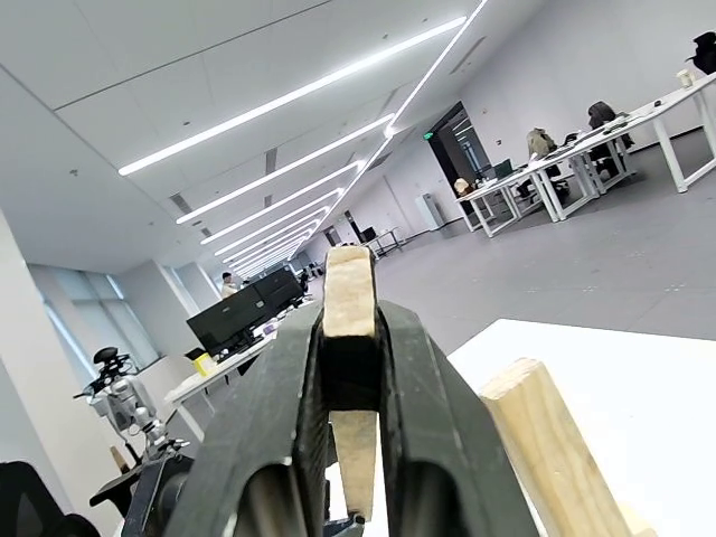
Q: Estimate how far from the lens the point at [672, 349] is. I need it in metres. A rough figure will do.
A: 0.44 m
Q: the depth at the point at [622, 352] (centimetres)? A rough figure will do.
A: 49 cm
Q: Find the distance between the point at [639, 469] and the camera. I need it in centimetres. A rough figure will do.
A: 33 cm
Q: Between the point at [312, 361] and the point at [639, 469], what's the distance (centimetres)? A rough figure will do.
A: 42 cm
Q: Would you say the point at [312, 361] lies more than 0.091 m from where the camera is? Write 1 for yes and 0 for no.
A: 0
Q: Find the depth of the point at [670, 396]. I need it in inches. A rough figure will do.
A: 15 in
